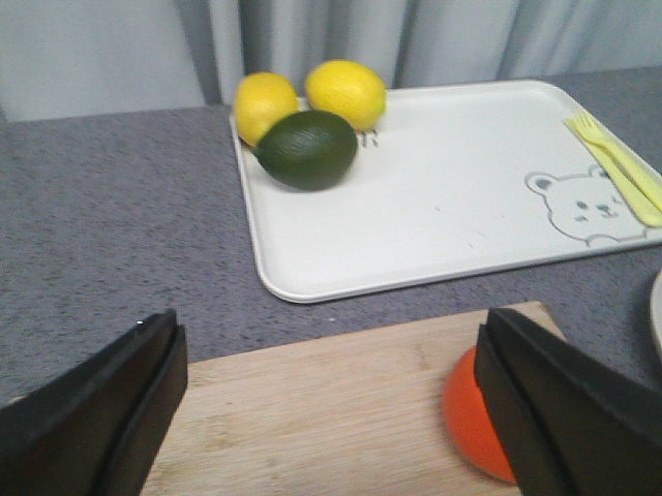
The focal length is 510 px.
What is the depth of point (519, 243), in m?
0.412
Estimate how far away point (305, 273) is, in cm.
37.6
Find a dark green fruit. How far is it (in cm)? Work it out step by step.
Pixel: (307, 150)
Edge pixels: (278, 181), (342, 117)
Size in the image = √((342 − 278)² + (181 − 117)²) = 91 px
True size ≈ 7.5 cm
Depth = focal length × true size / size in the image = 510 × 7.5 / 91 = 42.0 cm
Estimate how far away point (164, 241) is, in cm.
39.6
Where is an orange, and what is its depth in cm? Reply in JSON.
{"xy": [471, 419], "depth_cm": 25.1}
